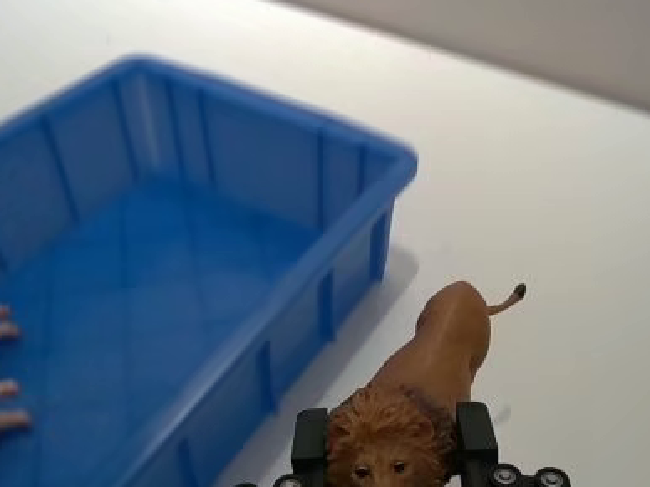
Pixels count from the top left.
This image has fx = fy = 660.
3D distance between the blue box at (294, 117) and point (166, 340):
12.6 cm.
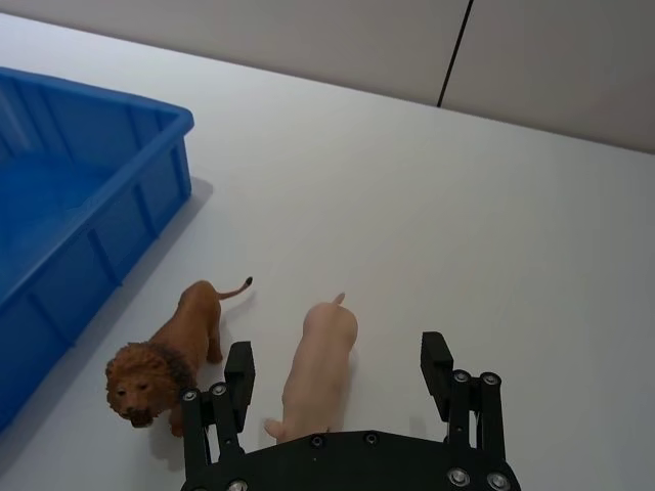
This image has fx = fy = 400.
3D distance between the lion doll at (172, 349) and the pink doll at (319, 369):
6.9 cm.
